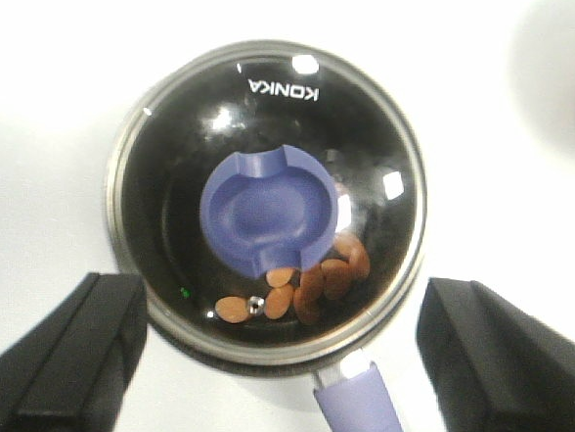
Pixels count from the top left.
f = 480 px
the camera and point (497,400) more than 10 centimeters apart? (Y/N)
N

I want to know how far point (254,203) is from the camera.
Somewhere near 20.9 centimeters.

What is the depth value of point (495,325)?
The camera is 9.1 centimeters from point (495,325).

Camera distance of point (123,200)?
The camera is 25.4 centimeters from point (123,200).

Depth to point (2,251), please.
The camera is 33.9 centimeters from point (2,251).

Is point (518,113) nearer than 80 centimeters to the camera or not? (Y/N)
Y

